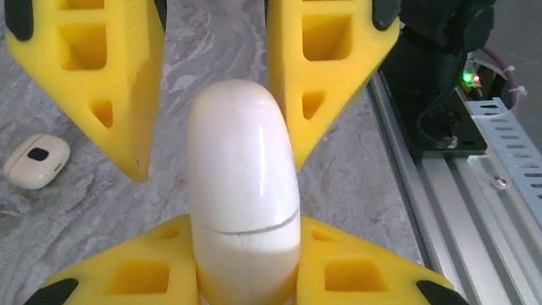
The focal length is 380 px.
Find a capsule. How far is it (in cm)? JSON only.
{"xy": [246, 205], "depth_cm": 6.0}
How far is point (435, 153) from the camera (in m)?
0.345
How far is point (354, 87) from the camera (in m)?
0.079
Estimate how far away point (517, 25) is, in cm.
49.8
